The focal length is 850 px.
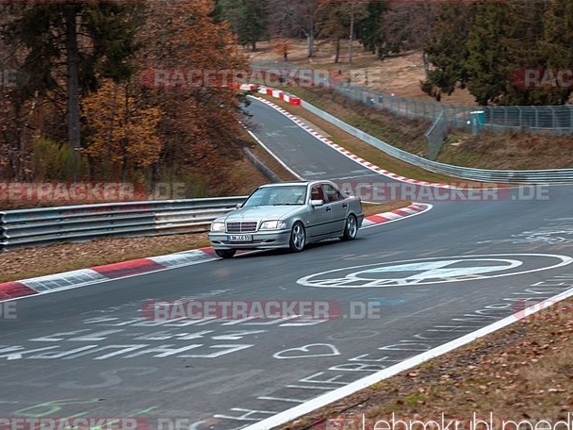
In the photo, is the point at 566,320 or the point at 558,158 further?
the point at 558,158

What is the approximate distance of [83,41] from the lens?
36172mm

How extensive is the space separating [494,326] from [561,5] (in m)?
48.0

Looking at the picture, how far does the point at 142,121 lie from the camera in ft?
113

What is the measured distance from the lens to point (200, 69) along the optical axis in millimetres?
39533

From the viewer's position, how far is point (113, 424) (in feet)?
19.5

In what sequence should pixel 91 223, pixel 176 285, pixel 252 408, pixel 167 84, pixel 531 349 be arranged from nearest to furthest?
pixel 252 408 → pixel 531 349 → pixel 176 285 → pixel 91 223 → pixel 167 84

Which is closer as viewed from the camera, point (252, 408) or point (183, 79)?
point (252, 408)

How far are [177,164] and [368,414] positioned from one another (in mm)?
33501

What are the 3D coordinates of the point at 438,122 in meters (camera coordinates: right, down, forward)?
(10.75, -6.56, 60.24)

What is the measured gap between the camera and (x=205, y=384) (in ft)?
23.2

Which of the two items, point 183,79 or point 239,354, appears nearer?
point 239,354

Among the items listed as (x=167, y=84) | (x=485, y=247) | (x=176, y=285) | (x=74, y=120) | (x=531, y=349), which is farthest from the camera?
(x=167, y=84)

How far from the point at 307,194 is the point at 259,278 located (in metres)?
5.15

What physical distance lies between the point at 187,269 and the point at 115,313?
16.9 feet

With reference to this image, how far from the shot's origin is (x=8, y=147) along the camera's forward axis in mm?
28096

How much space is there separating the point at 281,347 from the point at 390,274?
17.5ft

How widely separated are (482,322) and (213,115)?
32276 millimetres

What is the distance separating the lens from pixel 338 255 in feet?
55.5

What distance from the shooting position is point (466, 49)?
69119mm

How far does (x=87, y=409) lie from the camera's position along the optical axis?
636 centimetres

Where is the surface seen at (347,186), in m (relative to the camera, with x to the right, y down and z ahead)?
(3.44, -1.63, 48.07)

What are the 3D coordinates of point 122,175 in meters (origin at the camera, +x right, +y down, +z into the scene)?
(-6.67, -1.59, 34.19)
